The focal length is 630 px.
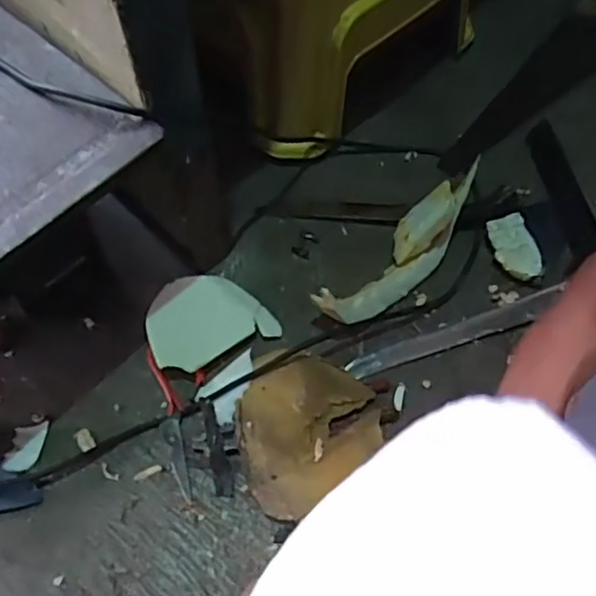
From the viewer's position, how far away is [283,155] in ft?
2.48

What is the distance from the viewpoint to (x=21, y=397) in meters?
0.62

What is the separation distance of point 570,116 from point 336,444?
1.690 feet

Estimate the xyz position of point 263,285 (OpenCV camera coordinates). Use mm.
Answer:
(-38, -13, 694)

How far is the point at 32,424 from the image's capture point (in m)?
0.61

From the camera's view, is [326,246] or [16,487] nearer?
[16,487]

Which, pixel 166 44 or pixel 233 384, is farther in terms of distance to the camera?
pixel 233 384

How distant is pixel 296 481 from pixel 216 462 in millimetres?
77

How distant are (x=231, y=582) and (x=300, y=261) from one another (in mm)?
337

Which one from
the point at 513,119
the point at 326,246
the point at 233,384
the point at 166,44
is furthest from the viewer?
the point at 513,119

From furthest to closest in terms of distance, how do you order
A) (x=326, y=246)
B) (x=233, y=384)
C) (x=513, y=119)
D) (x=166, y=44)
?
(x=513, y=119) → (x=326, y=246) → (x=233, y=384) → (x=166, y=44)

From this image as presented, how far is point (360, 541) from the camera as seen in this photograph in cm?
22.8

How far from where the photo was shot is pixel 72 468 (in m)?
0.59

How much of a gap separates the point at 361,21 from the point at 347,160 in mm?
158

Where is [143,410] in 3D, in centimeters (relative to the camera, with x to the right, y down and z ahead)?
(-15.2, 11.0, 62.1)

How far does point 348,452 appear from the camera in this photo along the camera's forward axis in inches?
23.16

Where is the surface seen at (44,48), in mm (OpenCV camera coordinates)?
(-203, -199, 506)

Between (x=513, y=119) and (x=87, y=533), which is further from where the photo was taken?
(x=513, y=119)

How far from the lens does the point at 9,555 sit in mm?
550

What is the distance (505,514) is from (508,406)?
3.3cm

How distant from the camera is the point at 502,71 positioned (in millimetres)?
943

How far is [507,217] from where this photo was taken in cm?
71.5

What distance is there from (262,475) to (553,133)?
0.54 meters
